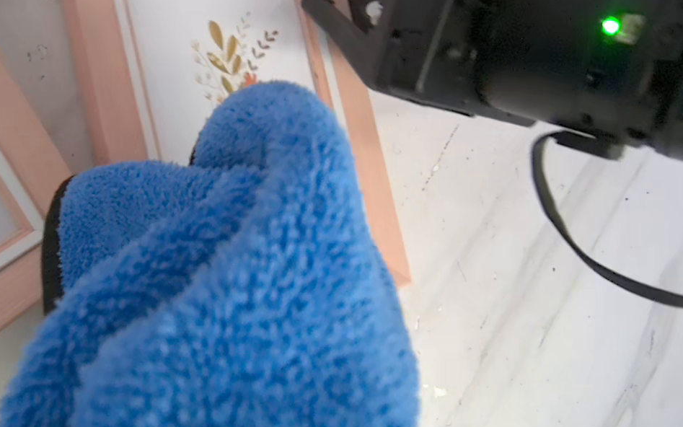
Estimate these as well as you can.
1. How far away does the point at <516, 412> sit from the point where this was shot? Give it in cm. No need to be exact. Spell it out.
thirty-three centimetres
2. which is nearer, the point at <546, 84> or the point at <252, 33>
the point at <546, 84>
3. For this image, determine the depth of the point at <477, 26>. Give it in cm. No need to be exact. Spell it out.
nineteen centimetres
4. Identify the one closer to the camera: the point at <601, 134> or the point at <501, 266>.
the point at <601, 134>
